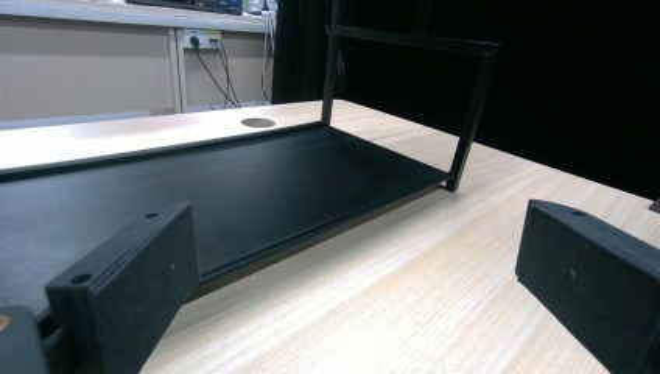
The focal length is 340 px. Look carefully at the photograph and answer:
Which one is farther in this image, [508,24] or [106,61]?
[106,61]

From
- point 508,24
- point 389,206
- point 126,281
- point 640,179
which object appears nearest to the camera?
point 126,281

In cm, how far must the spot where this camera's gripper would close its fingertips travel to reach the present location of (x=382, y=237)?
16.6

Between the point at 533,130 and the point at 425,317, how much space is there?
97.5 centimetres

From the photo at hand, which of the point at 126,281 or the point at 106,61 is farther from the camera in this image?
the point at 106,61

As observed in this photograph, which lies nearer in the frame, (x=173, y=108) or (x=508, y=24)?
(x=508, y=24)

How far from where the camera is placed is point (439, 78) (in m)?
1.157

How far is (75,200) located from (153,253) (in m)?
0.256

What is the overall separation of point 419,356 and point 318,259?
93 millimetres

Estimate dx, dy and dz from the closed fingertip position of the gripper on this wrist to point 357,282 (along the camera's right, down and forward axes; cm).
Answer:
(0.8, 5.5, 10.9)

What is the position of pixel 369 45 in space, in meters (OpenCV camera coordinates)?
(0.157, -0.563, 1.343)

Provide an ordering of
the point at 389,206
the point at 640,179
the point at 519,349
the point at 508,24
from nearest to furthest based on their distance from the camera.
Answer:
the point at 519,349 < the point at 389,206 < the point at 640,179 < the point at 508,24

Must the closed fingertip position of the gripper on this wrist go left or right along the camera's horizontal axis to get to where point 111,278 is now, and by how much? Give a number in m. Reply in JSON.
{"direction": "left", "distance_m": 0.047}

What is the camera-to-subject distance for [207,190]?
11.81 inches

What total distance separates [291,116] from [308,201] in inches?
12.72

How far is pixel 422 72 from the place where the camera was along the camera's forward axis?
119.7 centimetres

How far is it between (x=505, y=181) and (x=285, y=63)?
127.6cm

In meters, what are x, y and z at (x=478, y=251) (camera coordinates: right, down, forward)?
(0.118, 0.051, 0.269)

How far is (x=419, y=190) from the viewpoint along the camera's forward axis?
0.326 metres

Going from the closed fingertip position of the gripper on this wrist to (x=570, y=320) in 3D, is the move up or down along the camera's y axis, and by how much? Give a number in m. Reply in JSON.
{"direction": "down", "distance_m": 0.023}

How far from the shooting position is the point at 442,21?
1122 mm

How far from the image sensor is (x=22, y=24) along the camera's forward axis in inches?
45.69

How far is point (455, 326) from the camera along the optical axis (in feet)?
0.646

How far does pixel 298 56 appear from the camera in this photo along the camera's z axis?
147.8 centimetres

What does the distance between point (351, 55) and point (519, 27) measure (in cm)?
64.9

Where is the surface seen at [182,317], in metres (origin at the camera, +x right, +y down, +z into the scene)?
(-0.081, 0.071, 0.185)

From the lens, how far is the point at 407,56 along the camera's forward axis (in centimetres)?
123.1
